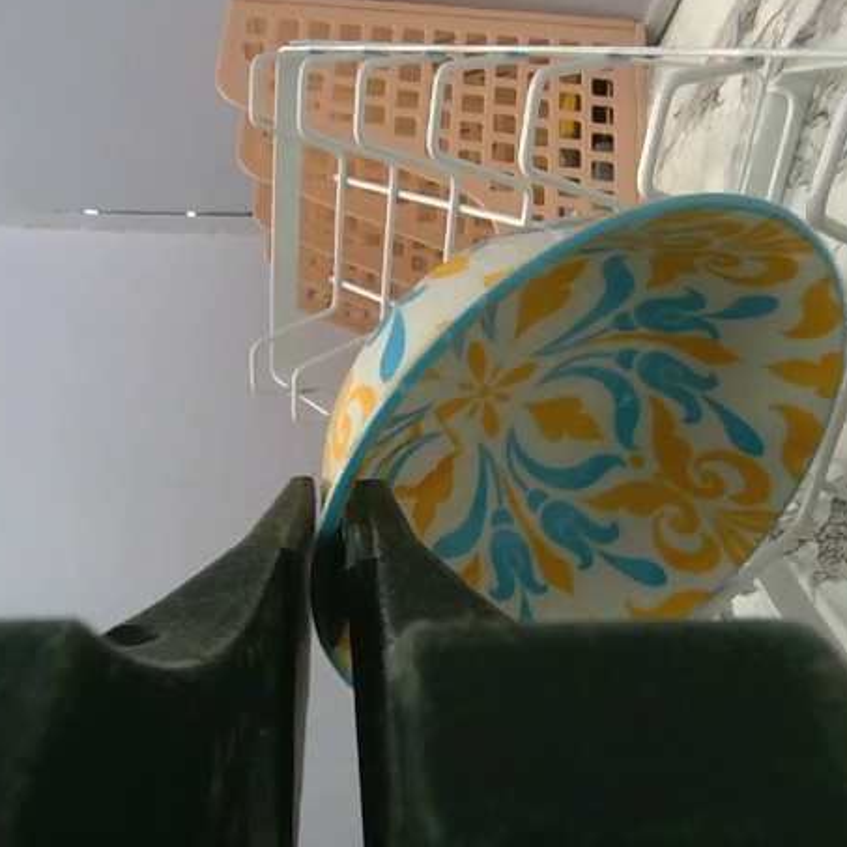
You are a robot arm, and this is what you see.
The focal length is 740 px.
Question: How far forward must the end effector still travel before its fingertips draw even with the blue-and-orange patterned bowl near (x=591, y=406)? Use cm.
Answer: About 3.3 centimeters.

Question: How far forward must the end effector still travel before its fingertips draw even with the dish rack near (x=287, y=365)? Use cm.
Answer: About 17.4 centimeters.

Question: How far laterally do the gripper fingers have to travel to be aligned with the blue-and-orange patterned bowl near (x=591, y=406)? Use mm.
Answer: Right 63 millimeters.

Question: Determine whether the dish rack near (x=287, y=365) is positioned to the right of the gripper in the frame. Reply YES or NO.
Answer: NO.

